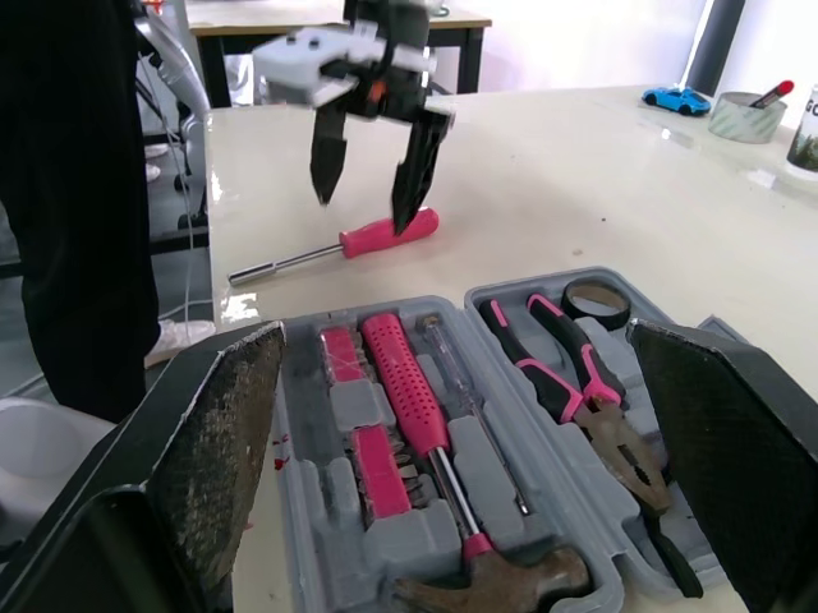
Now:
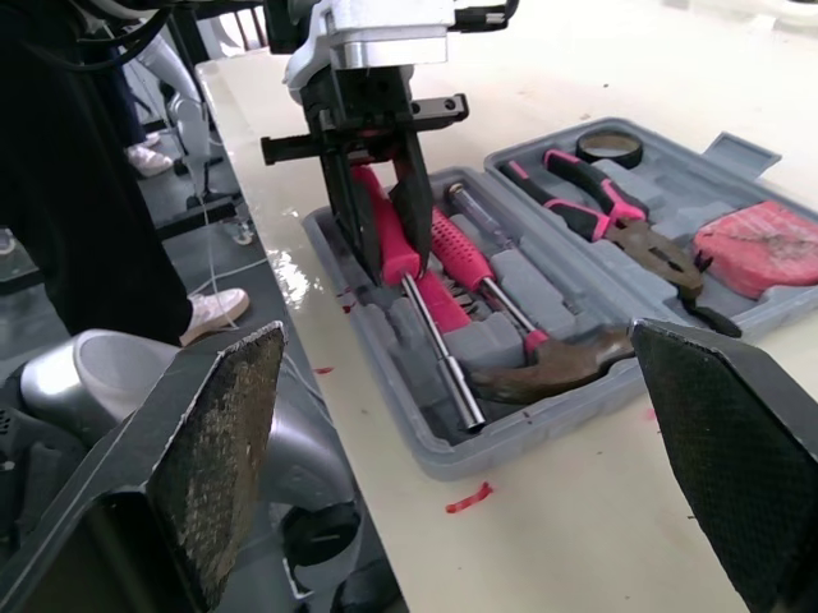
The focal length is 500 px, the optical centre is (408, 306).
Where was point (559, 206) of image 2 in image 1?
[532, 368]
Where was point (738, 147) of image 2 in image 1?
[725, 335]
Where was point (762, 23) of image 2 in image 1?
[762, 180]
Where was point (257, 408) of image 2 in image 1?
on the gripper
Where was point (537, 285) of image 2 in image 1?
[491, 470]
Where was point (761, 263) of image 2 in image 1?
hidden
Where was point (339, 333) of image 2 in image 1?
[267, 481]
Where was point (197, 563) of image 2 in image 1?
on the gripper
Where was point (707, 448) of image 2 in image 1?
on the gripper
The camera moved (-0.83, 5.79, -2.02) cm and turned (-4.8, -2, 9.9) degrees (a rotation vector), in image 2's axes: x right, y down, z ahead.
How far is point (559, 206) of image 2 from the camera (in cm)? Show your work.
Match in image 1: (532, 368)
Lens distortion: small
Corrected for the turn = (532, 368) rotated by (4.8, 2, -9.9) degrees = (555, 303)
Disparity in y = 303 - 206 = 97 px
Pixels from centre = 303 - 306 = -3 px
Depth = (focal length × move down - pixels from centre × move ahead) / disparity = (500 × 5.79 - (-3) × (-2.02)) / 97 = (2895 - 6.06) / 97 = 2888.94 / 97 = 29.8 cm
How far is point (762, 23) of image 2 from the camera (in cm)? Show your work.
Match in image 1: (762, 180)
Lens distortion: too large to triangulate
Depth ≈ 53.9 cm
